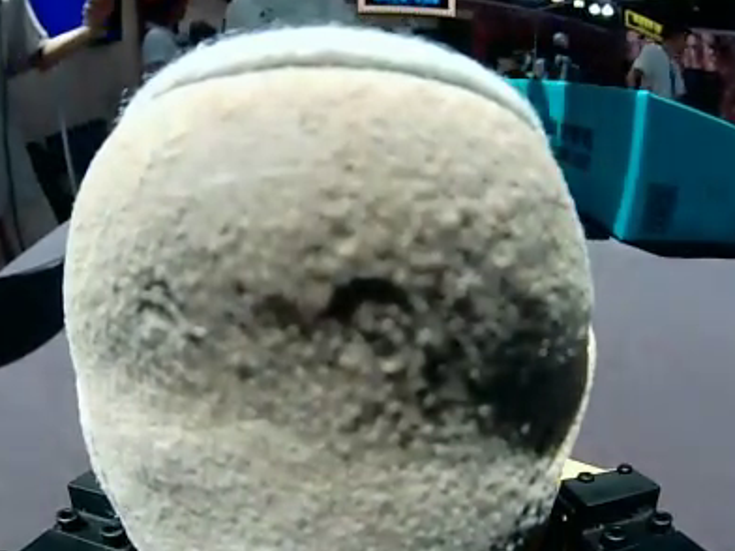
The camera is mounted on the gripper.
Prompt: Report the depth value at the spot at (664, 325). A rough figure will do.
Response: about 8 in

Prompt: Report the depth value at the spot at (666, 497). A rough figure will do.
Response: about 4 in

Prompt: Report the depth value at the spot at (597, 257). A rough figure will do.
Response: about 11 in

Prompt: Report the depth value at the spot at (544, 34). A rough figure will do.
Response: about 160 in

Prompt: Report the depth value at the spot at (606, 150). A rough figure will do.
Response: about 13 in

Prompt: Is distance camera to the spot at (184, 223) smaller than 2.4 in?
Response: yes

